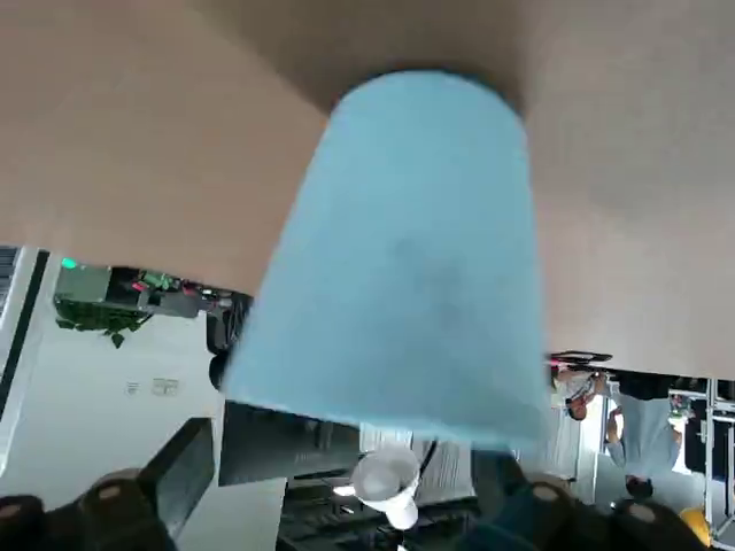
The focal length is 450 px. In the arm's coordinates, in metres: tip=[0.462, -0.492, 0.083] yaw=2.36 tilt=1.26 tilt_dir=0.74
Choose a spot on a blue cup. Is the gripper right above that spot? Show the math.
Blue cup: at (402, 277)
Where the gripper would land: (385, 179)
Error right in the picture ≈ 0.010 m
Error up in the picture ≈ 0.082 m (measured parallel to the ground, though from here the point appears below the landing spot)
Picture right, in the arm's axes = (cos(yaw), sin(yaw)) = (cos(2.36), sin(2.36)) = (-0.710, 0.704)
Picture up, in the arm's axes = (-sin(yaw), cos(yaw)) = (-0.704, -0.710)
Move = error right × picture right + error up × picture up = 0.010 × (-0.710, 0.704) + 0.082 × (-0.704, -0.710) = (-0.065, -0.051) m
Target = tip + move = (0.462, -0.492) + (-0.065, -0.051) = (0.397, -0.543) m
Length of the move = √((-0.065)² + (-0.051)²) = 0.083 m
Lined up (within 0.02 m)? 0.083 ≥ 0.02, so no
